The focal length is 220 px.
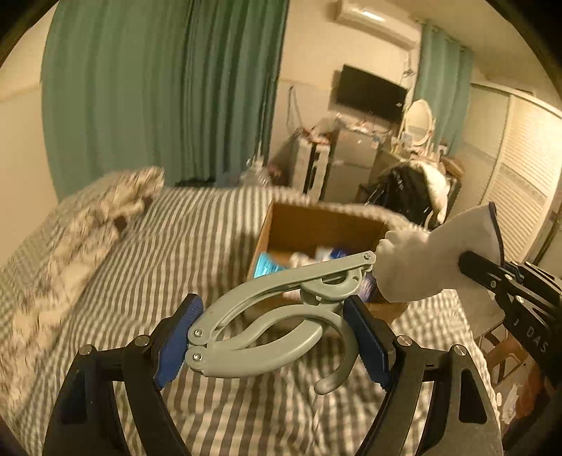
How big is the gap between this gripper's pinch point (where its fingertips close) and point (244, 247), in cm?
26.5

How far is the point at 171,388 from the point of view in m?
0.192

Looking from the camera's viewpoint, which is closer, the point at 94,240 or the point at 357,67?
the point at 94,240

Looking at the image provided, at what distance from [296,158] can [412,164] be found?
91.6 cm

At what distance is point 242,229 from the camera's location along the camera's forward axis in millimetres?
410

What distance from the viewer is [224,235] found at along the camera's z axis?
0.392 m

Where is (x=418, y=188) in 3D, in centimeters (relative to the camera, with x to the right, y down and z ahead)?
(83.5, -29.9, 100.7)

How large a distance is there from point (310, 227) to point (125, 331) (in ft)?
1.229

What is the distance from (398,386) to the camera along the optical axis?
5.0cm

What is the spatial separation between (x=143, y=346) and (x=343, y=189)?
1.965 meters

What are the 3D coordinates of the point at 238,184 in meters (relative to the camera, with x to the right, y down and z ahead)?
(-0.258, -0.425, 1.589)

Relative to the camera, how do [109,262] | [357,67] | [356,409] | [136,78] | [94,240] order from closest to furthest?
[356,409] < [94,240] < [109,262] < [136,78] < [357,67]

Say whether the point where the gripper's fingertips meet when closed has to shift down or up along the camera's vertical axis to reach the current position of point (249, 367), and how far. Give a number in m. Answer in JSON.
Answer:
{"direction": "down", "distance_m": 0.021}

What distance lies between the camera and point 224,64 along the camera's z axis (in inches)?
57.84

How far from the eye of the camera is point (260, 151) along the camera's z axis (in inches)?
81.03

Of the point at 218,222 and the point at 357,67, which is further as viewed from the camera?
the point at 357,67

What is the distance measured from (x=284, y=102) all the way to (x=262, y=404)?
2134mm

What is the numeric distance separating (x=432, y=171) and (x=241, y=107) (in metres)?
1.717

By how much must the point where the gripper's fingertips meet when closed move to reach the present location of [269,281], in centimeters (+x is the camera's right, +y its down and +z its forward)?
(-0.1, -1.2, -1.3)

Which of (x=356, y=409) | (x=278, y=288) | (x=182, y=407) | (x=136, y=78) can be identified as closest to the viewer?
(x=278, y=288)

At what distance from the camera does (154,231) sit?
452mm

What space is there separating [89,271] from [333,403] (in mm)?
486

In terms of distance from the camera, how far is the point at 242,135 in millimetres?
1968

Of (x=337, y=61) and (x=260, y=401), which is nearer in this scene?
(x=260, y=401)

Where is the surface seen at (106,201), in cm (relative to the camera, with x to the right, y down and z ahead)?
(-41.0, -9.6, 41.3)

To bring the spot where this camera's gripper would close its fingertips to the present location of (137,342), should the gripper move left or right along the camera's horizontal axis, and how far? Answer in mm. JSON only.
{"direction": "left", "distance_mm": 55}

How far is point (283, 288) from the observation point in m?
0.118
